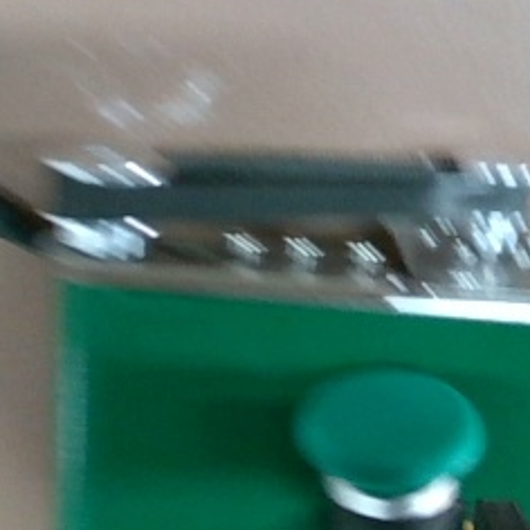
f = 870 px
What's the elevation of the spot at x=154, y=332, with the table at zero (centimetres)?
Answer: 6.7 cm.
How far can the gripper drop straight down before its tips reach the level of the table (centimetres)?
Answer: 11.6 cm.
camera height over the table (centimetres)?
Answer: 25.8 cm.
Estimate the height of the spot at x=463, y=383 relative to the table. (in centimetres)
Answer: 6.8 cm.
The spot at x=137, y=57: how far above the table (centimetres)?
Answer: 0.0 cm.
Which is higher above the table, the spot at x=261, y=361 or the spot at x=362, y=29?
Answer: The spot at x=261, y=361.
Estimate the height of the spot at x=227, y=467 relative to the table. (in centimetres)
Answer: 6.7 cm.
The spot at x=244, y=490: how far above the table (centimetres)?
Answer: 6.8 cm.
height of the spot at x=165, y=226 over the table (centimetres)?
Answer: 6.1 cm.
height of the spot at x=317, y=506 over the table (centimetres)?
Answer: 6.9 cm.
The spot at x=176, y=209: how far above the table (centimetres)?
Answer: 6.2 cm.
